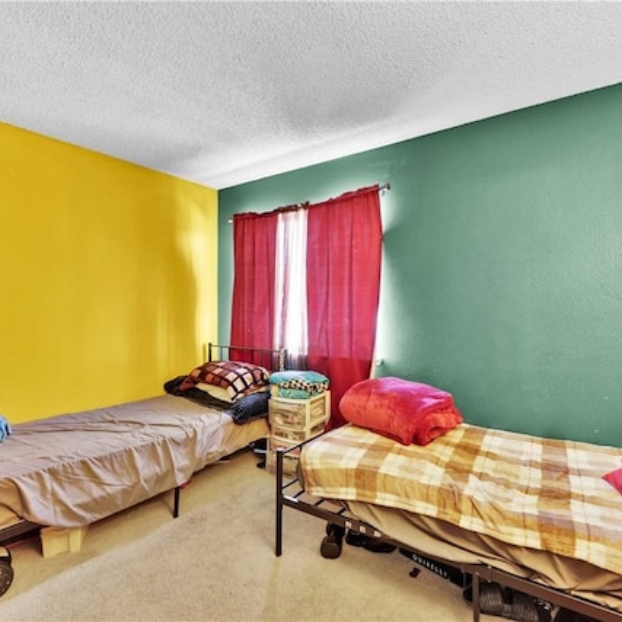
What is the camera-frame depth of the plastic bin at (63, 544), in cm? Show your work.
Edges: (39, 536), (85, 535)
True size across the view ≈ 25.7 cm
Size in pixels = √((85 − 39)² + (536 − 535)²) = 46 px
Focal length ≈ 380 px
Distance = focal length × true size / size in pixels = 380 × 25.7 / 46 = 212.3 cm
